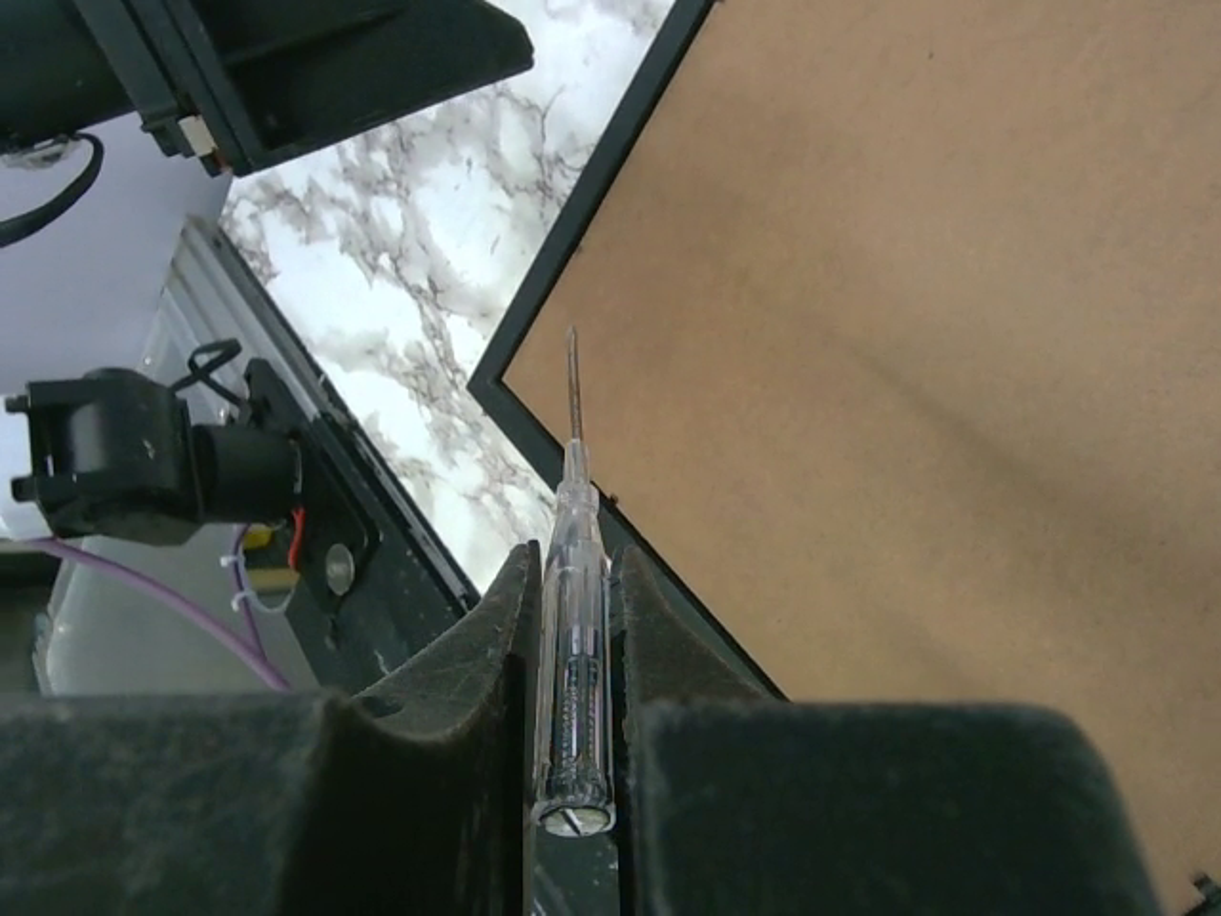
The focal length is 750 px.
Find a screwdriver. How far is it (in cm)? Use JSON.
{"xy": [575, 806], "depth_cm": 9.3}
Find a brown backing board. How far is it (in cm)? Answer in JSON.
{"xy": [888, 287], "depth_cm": 25.1}
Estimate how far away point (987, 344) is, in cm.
23.1
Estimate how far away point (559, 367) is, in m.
0.342
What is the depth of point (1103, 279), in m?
0.212
